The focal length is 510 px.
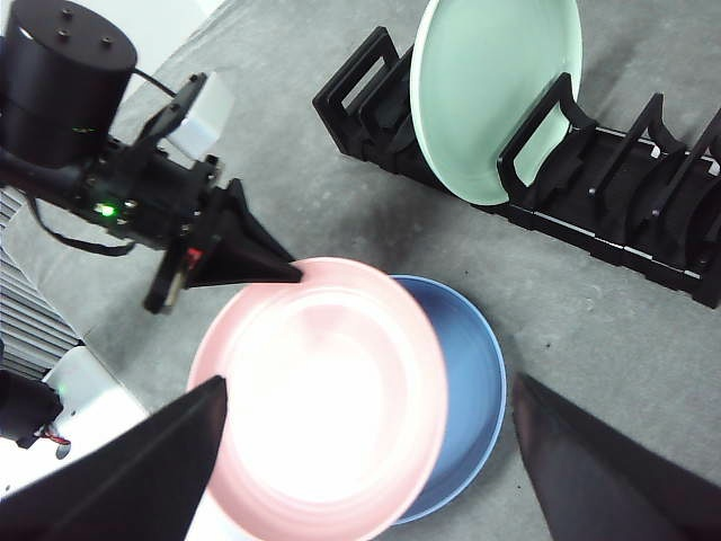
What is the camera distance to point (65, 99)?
0.25 m

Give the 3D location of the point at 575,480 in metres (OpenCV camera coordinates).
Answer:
(0.037, 0.038, 0.091)

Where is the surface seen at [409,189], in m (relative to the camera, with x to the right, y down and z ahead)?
(0.042, -0.082, 0.527)

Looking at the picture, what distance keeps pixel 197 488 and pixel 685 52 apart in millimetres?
570

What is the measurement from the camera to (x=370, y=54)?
0.54 m

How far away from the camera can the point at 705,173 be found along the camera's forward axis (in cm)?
39.9

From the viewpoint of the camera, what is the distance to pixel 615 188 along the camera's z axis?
0.42 metres

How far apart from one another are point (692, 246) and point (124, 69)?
387 mm

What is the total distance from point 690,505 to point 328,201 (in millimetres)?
510

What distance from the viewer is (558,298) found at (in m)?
0.41

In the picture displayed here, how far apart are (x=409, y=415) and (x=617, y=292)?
0.639 ft

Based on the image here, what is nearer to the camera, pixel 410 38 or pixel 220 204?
pixel 220 204

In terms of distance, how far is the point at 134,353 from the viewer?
54.9 cm

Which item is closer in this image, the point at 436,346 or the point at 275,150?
the point at 436,346

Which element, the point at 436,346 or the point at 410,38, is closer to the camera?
the point at 436,346

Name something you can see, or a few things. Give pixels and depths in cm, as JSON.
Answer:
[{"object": "rack", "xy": [631, 192], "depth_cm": 41.2}, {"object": "green plate", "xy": [496, 85], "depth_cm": 43.4}]

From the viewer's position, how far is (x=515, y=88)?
1.476 feet

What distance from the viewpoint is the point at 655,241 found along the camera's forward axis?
375mm
